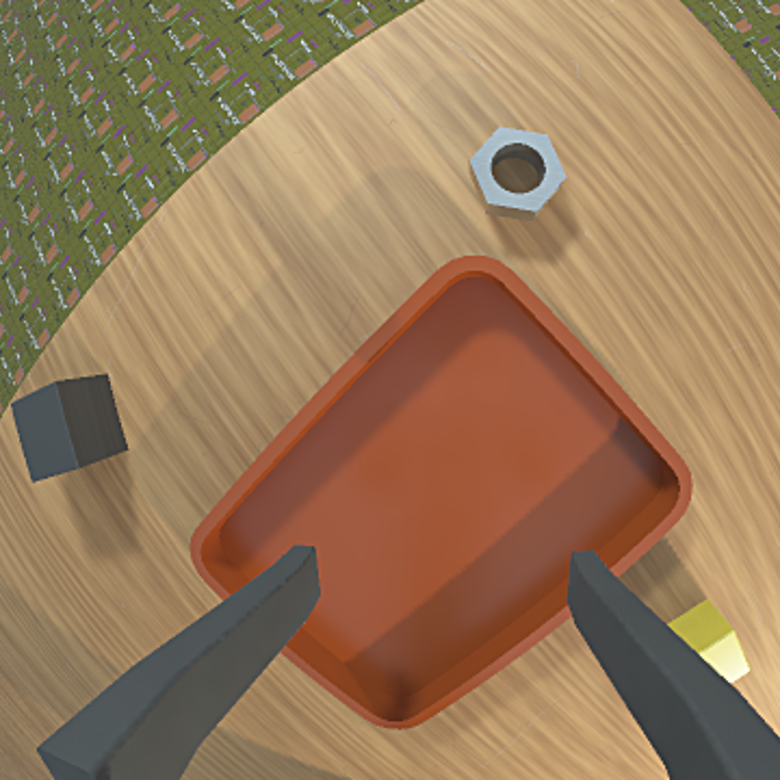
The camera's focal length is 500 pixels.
### sideways move needed to align with the block at (68,425), in meters?
That's 0.196 m left.

### How far is the block at (711,640) from the fingertips, broken down into sideways, up-down and forward-back, in meters?
0.139 m right, 0.068 m down and 0.037 m forward, gripper frame.

### what's the side-to-side gap from the fingers to the nut
[meters]
About 0.034 m right, I think.

